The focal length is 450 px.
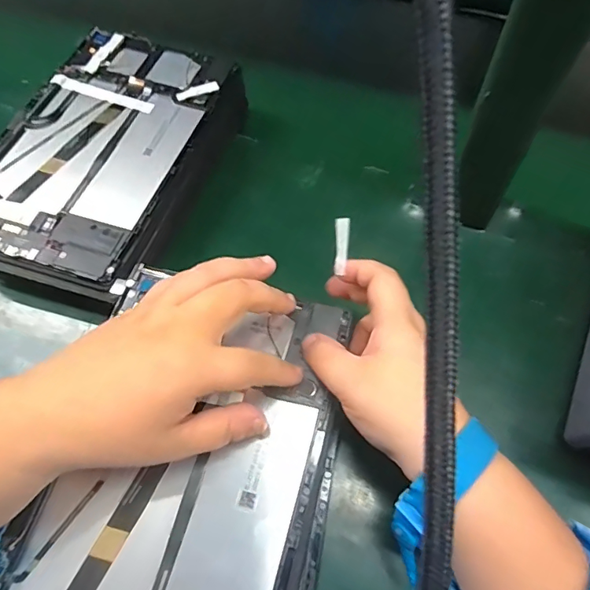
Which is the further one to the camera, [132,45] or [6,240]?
[132,45]

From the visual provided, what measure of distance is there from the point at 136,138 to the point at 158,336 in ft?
0.74

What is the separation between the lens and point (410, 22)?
2.454ft

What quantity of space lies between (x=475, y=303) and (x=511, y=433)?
99mm

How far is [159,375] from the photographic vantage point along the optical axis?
8.43 inches

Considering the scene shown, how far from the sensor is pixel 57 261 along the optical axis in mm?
327

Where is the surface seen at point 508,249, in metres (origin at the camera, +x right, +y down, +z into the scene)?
(0.179, -0.037, 0.366)

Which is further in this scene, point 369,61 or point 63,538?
point 369,61

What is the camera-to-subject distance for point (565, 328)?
32.9 cm

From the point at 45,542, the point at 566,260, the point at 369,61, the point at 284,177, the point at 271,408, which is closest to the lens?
the point at 45,542

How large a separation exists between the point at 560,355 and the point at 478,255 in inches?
3.92

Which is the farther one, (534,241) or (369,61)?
(369,61)

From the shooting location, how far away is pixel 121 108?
0.40m

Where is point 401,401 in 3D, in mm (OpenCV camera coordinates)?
(54, 53, 222)

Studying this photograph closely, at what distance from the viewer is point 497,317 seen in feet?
1.12

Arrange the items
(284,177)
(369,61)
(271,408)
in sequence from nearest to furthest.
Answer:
(271,408) < (284,177) < (369,61)

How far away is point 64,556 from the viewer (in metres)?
0.24

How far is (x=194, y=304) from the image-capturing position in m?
0.23

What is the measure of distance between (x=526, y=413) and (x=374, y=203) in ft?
0.70

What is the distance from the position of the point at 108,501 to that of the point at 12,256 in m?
0.18

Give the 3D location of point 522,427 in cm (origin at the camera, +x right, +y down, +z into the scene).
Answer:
(16.3, 9.4, 31.0)

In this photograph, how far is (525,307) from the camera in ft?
1.12

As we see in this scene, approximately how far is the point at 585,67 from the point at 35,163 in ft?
3.43
